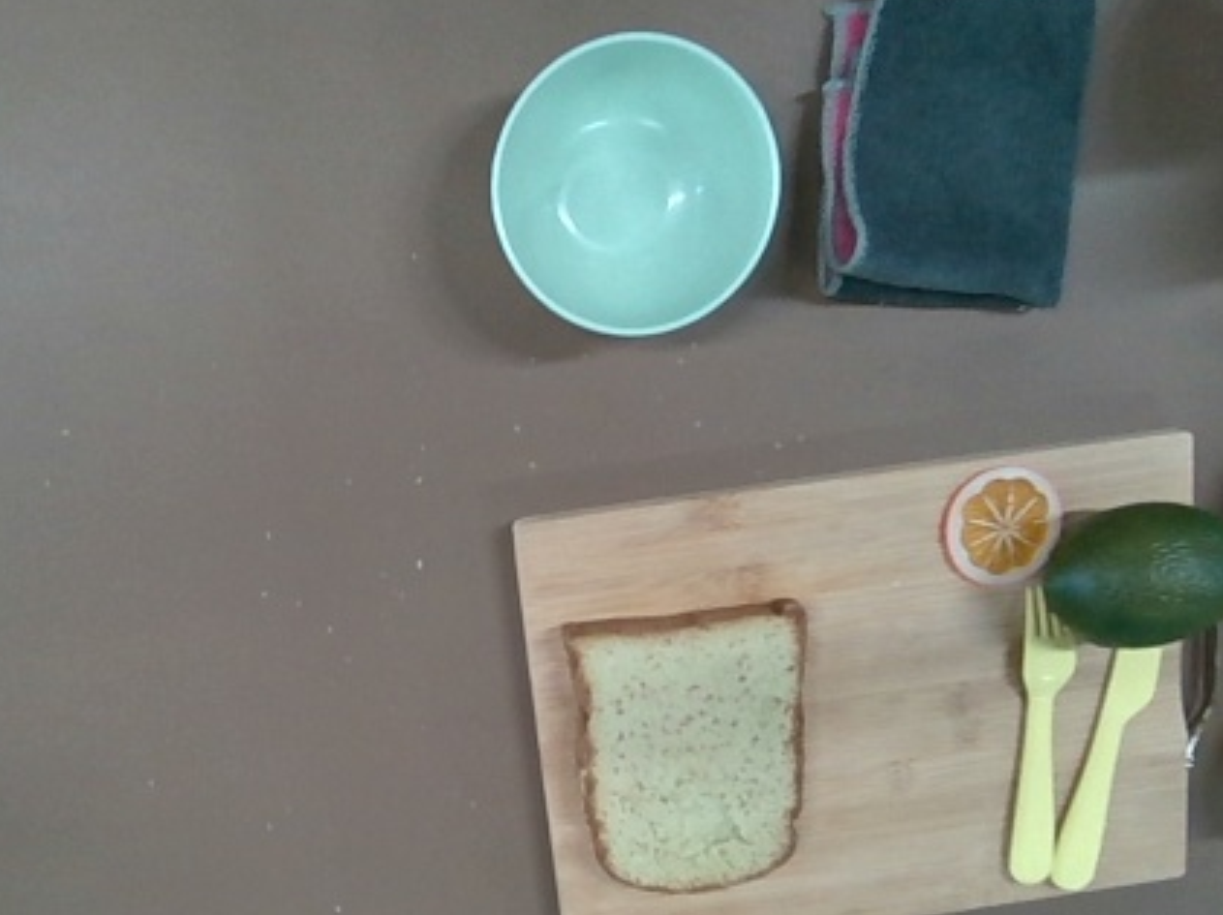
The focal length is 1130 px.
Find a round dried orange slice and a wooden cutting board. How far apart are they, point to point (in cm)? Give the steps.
Round dried orange slice: pixel (1003, 515), depth: about 53.2 cm
Wooden cutting board: pixel (913, 652), depth: about 55.2 cm
Difference across the image: about 7.5 cm
Depth difference = 55.2 - 53.2 = 2.0 cm
Total distance = sqrt(difference across the image^2 + depth difference^2) = sqrt(7.5^2 + 2.0^2) = 7.8 cm
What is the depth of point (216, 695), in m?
0.56
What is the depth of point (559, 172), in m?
0.49
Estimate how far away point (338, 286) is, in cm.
51.7
